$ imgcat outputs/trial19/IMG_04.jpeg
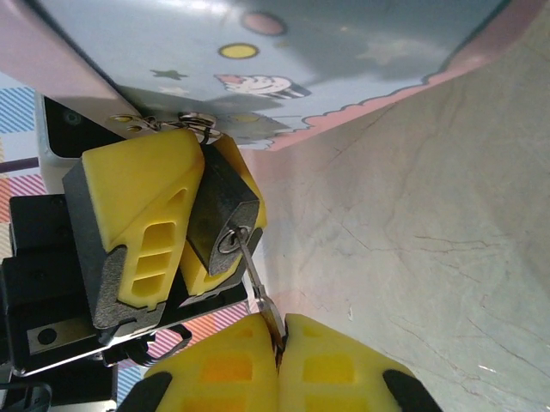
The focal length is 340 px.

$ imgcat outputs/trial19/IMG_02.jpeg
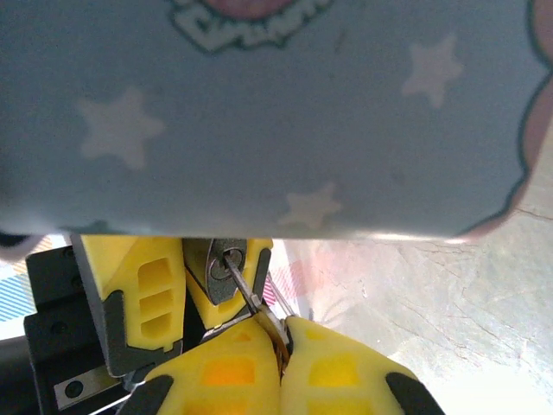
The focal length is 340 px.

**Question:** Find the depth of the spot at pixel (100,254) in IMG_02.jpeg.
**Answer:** Around 100 mm.

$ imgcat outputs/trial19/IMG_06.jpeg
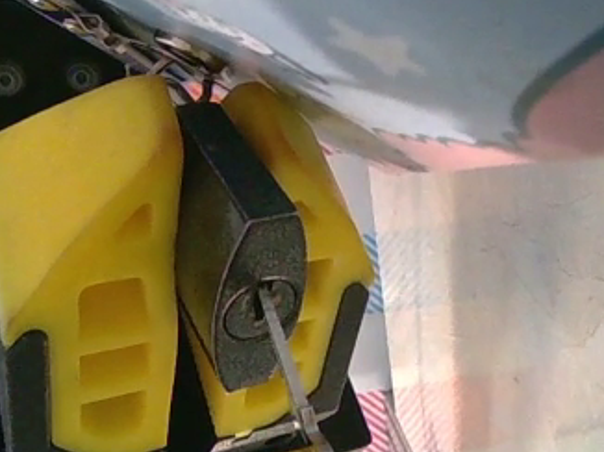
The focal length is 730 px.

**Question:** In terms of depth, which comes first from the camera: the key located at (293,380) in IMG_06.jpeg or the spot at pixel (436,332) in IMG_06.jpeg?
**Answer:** The key located at (293,380) in IMG_06.jpeg.

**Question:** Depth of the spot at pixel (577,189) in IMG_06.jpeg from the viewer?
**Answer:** Around 232 mm.

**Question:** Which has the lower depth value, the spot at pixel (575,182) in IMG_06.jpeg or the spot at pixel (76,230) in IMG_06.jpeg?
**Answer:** The spot at pixel (76,230) in IMG_06.jpeg.

